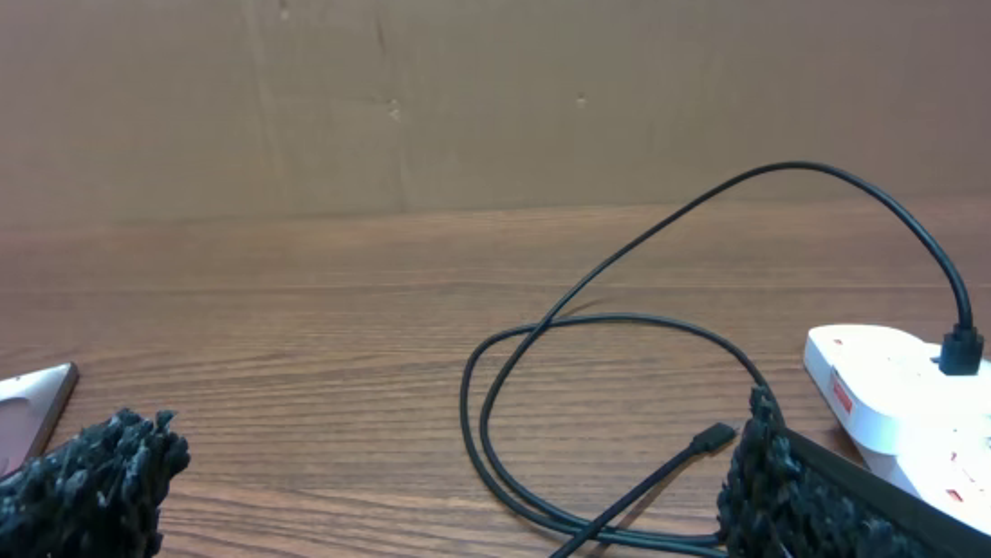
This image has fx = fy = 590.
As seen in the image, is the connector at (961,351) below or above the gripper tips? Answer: In the image, the connector at (961,351) is above the gripper tips.
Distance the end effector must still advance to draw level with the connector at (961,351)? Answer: That'd be 5.7 inches.
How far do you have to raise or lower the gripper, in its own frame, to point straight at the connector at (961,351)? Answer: It's 3.4 inches down.
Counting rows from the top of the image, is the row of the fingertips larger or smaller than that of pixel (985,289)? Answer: The row number is larger for the fingertips.
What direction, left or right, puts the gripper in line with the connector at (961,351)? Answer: The connector at (961,351)? right.
